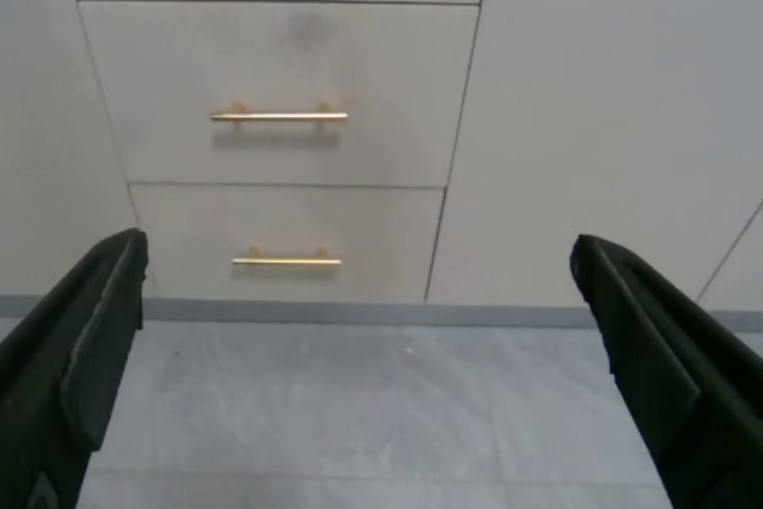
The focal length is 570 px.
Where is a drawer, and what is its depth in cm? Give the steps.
Position in the image: (192, 57)
Endpoints: (106, 92), (462, 96)
Size in pixels = √((462 - 106)² + (96 - 92)²) = 356 px
True size ≈ 38.8 cm
Depth = focal length × true size / size in pixels = 570 × 38.8 / 356 = 62.1 cm
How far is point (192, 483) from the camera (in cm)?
74.8
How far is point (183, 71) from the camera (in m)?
0.598
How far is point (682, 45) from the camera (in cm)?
56.7
